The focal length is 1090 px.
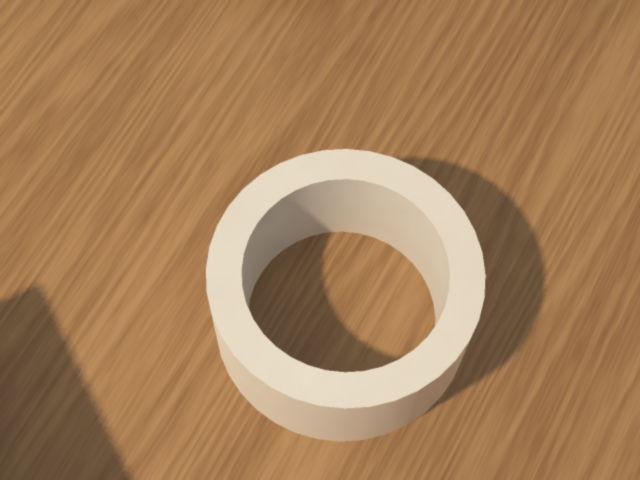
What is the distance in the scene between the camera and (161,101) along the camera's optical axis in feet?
1.58

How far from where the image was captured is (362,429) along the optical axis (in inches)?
15.98

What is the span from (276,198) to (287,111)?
0.08 m

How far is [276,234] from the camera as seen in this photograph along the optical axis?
0.43 metres

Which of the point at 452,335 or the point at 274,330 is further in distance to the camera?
the point at 274,330

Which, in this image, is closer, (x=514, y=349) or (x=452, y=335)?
(x=452, y=335)

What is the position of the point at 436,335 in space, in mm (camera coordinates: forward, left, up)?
(388, -41, -34)

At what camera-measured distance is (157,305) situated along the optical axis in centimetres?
44.3

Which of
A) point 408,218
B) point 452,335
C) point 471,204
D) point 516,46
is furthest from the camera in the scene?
point 516,46

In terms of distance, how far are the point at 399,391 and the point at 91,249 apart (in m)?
0.15

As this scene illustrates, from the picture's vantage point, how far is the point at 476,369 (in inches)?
17.06

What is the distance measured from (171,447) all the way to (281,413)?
47 millimetres

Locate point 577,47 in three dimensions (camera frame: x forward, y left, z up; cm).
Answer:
(49.6, -11.7, 8.7)

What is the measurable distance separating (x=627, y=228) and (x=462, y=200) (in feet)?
0.23

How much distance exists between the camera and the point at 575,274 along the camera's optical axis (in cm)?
45.1

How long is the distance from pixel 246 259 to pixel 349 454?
0.279 ft

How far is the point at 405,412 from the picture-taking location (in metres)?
0.40

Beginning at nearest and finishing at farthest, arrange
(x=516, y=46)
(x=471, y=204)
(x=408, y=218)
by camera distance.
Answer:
1. (x=408, y=218)
2. (x=471, y=204)
3. (x=516, y=46)

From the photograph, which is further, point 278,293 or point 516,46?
point 516,46

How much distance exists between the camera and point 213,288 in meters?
0.39

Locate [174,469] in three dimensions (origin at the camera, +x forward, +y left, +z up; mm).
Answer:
(416, 55, -87)

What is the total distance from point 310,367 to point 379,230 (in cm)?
8.6

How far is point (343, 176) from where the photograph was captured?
1.357ft
